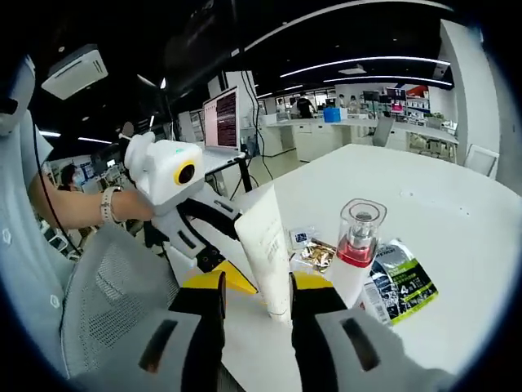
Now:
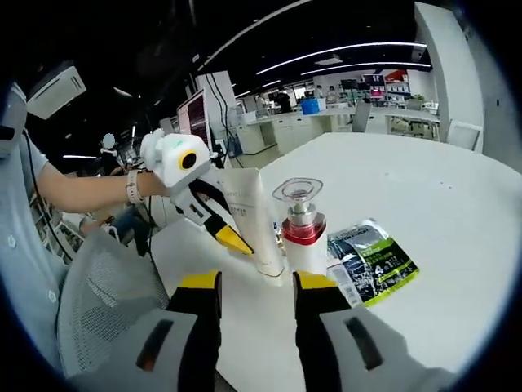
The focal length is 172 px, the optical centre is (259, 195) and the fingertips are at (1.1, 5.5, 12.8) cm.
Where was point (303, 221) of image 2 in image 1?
[361, 244]
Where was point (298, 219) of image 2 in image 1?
[358, 241]
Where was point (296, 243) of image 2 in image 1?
[351, 265]
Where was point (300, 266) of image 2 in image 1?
[345, 286]
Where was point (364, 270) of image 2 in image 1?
[391, 289]
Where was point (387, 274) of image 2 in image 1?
[410, 295]
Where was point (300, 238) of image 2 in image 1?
[356, 260]
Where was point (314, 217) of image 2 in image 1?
[370, 242]
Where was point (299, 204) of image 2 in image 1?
[363, 228]
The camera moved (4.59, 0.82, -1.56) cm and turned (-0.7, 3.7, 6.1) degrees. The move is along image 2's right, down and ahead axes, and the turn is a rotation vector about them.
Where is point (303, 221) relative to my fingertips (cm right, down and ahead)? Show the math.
Same point in image 1: (361, 244)
Lens distortion: too large to triangulate
Depth ≈ 14.7 cm
Right of the camera ≈ 3.9 cm
Down from the camera ≈ 2.3 cm
From the fingertips = (right, down, depth) − fingertips = (3.9, 2.3, 14.7) − (1.1, 5.5, 12.8) = (2.8, -3.2, 1.9) cm
Between the fingers? no
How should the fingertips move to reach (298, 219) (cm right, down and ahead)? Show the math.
Same point in image 1: (358, 241)
Lens distortion: too large to triangulate
Depth ≈ 14.6 cm
Right of the camera ≈ 3.5 cm
Down from the camera ≈ 2.0 cm
From the fingertips = (right, down, depth) − fingertips = (3.5, 2.0, 14.6) − (1.1, 5.5, 12.8) = (2.4, -3.5, 1.8) cm
Between the fingers? no
